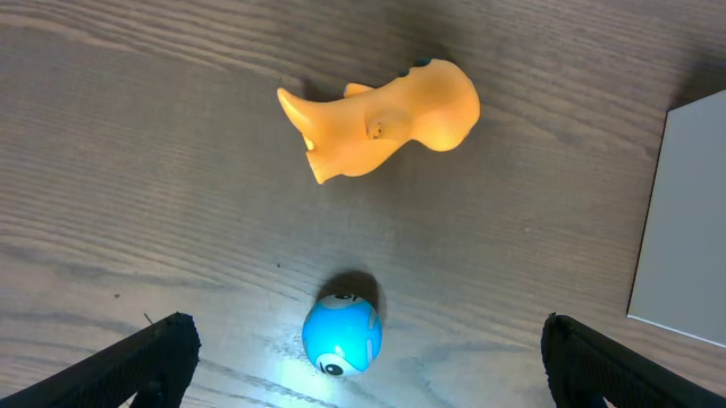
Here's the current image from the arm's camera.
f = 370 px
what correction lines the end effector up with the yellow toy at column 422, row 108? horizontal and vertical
0.041 m right and 0.018 m up should do it.
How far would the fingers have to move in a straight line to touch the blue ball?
0.166 m from the fingertips.
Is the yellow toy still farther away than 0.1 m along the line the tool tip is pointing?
yes
